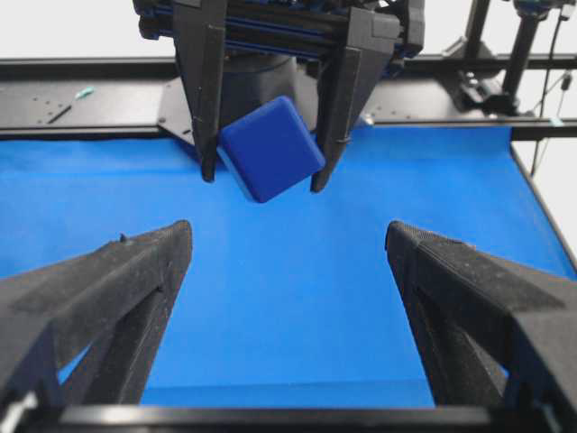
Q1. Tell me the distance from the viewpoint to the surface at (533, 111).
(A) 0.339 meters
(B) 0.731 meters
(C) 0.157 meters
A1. (B)

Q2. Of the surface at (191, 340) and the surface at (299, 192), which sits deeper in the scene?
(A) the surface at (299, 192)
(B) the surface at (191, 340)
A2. (A)

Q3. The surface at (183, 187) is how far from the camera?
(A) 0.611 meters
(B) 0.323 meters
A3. (A)

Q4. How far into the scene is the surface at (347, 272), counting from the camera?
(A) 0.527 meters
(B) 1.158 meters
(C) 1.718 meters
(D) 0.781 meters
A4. (A)

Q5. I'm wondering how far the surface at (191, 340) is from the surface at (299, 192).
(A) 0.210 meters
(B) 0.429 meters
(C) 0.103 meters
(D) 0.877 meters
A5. (A)

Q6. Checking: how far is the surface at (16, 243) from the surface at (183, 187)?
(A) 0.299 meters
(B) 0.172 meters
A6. (B)

